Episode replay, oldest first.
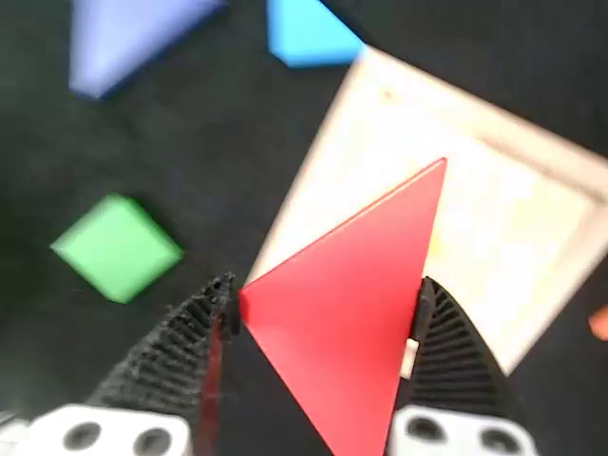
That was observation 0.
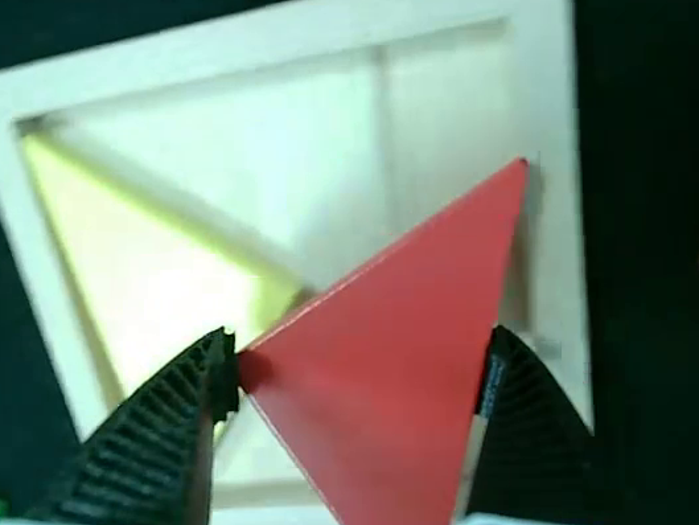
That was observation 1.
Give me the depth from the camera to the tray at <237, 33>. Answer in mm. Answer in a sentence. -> It's roughly 127 millimetres from the lens.
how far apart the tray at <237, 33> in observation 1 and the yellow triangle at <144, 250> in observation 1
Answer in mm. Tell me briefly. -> Just about 54 millimetres.
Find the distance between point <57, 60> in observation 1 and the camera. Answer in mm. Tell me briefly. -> About 134 millimetres from the camera.
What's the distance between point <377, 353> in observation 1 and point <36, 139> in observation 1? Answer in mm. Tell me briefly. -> 93 millimetres or so.
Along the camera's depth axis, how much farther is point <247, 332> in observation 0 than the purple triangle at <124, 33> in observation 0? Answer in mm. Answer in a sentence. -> It's 46 millimetres farther away.
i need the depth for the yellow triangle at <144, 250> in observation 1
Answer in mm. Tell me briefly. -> Looks like 141 millimetres.
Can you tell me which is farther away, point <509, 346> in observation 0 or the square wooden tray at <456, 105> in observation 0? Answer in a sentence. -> Point <509, 346> in observation 0 is more distant.
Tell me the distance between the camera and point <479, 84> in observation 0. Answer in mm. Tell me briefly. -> 167 millimetres or so.
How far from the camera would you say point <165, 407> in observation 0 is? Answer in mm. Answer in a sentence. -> I'd say 79 millimetres.
